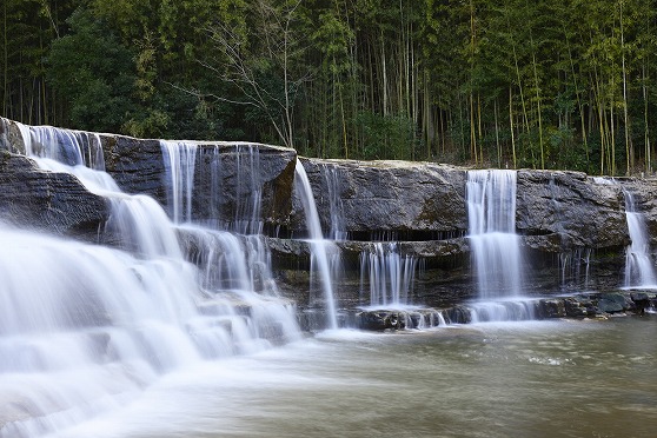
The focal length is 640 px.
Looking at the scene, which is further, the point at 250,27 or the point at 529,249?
the point at 250,27

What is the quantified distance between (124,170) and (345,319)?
399 centimetres

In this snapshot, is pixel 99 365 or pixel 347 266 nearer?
pixel 99 365

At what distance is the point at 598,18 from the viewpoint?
15215 mm

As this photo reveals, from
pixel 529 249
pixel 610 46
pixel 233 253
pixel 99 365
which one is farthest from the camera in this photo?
pixel 610 46

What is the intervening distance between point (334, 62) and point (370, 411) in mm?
13618

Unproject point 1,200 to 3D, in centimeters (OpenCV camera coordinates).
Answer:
(-398, -22, 750)

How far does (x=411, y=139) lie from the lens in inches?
692

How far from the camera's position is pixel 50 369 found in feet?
17.4

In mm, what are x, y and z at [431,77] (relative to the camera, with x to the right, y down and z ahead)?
(2902, -4036, 18160)

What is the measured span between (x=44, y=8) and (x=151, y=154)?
11.4 meters

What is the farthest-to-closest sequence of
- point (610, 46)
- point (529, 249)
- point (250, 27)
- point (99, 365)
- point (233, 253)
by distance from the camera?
point (250, 27)
point (610, 46)
point (529, 249)
point (233, 253)
point (99, 365)

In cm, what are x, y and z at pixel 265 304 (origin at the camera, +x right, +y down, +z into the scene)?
(-83, 111, 834)

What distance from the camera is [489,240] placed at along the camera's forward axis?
11078 millimetres

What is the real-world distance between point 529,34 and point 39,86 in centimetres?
1437

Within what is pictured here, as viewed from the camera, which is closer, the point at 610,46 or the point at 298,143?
the point at 610,46

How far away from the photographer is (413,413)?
5228mm

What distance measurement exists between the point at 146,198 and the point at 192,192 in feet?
3.01

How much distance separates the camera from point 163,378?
615 centimetres

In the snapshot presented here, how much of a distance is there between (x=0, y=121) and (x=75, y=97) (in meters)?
10.2

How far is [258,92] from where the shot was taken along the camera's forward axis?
58.3ft

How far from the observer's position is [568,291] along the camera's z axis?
11759mm

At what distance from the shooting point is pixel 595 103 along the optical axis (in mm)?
16530
